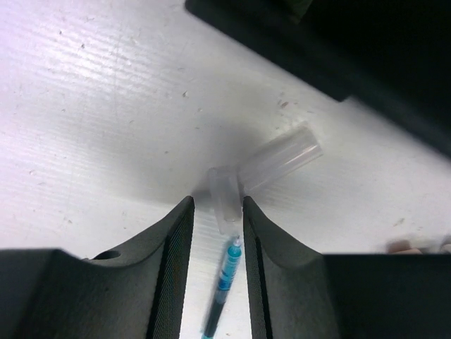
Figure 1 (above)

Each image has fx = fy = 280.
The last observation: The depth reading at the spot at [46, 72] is 117 mm.
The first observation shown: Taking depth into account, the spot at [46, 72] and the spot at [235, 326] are 209 mm apart.
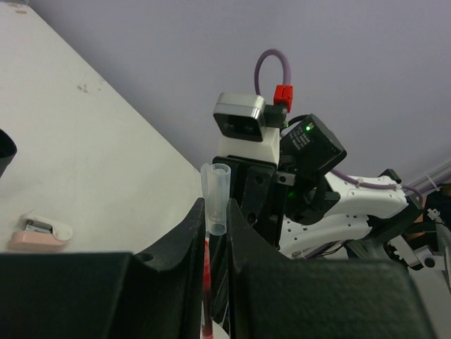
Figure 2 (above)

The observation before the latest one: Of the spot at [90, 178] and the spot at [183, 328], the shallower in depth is the spot at [90, 178].
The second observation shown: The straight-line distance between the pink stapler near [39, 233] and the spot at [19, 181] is 101 mm.
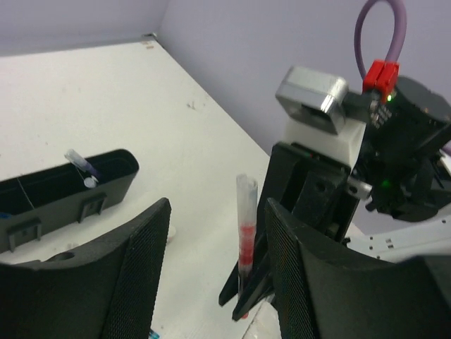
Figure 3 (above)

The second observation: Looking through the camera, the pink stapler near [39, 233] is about 354 mm away.
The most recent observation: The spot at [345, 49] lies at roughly 623 mm from the camera.
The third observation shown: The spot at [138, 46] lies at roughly 778 mm from the camera.
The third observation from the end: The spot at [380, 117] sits 123 mm from the camera.
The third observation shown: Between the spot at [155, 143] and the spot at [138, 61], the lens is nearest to the spot at [155, 143].
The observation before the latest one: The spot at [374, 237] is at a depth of 508 mm.
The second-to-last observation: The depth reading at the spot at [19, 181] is 400 mm.
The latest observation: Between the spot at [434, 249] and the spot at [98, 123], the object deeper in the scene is the spot at [98, 123].
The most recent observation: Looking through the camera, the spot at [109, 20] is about 712 mm away.
